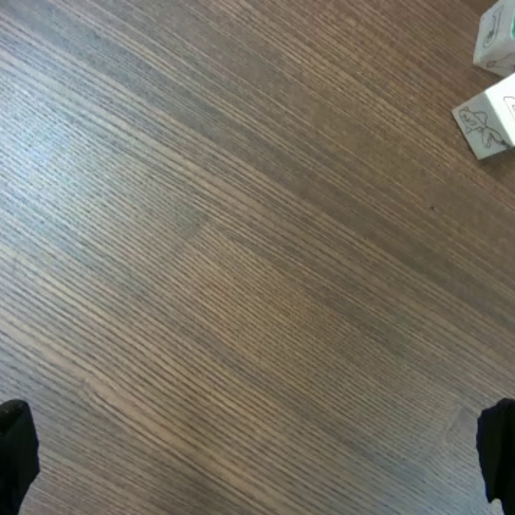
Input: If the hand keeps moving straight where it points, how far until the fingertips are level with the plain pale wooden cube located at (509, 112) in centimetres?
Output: ~16.2 cm
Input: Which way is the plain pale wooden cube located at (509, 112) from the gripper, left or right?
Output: Right
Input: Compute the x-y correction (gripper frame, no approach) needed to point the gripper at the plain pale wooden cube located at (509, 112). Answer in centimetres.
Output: Right 11.8 cm and up 3.7 cm
